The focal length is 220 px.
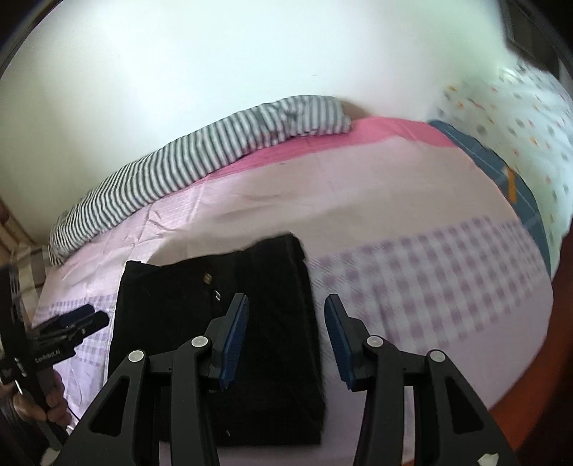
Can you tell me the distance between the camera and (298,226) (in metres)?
0.291

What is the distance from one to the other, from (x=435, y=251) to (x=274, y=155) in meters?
0.345

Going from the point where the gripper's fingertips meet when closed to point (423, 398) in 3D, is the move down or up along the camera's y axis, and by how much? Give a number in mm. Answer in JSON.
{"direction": "down", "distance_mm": 17}

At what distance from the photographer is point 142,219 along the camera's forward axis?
423mm

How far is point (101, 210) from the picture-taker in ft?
1.325

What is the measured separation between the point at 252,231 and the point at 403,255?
0.200m

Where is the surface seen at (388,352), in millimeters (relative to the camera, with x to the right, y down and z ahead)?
(37, 40, 67)

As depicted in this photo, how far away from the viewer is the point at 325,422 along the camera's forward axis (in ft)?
0.466

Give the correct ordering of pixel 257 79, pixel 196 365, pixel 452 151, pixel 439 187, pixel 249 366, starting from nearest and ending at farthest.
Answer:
pixel 196 365, pixel 249 366, pixel 439 187, pixel 452 151, pixel 257 79

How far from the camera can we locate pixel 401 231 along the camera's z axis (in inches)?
9.64

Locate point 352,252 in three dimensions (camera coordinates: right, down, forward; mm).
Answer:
(77, 11, 245)

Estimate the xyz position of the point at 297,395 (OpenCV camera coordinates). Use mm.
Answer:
(11, 129, 154)

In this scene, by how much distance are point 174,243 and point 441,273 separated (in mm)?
386

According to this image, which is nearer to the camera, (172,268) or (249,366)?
(249,366)

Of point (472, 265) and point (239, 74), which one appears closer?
point (472, 265)

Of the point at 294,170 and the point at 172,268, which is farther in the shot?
the point at 294,170

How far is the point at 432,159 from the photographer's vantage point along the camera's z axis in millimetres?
318

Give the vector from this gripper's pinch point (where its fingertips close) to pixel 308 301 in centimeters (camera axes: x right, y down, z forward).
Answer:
(2.2, 2.0, 7.8)

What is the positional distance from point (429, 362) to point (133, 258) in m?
0.448

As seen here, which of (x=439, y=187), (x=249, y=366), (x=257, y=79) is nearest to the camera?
(x=249, y=366)

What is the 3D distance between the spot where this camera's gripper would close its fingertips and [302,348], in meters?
0.075

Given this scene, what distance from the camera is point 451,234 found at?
22.2 cm

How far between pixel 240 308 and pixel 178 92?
562 millimetres

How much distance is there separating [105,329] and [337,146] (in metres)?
0.556

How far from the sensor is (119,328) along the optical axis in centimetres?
20.6

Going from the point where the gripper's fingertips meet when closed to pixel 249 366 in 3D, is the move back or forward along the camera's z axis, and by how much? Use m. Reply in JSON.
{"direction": "forward", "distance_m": 0.044}

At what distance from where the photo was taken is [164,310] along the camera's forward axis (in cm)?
21.5
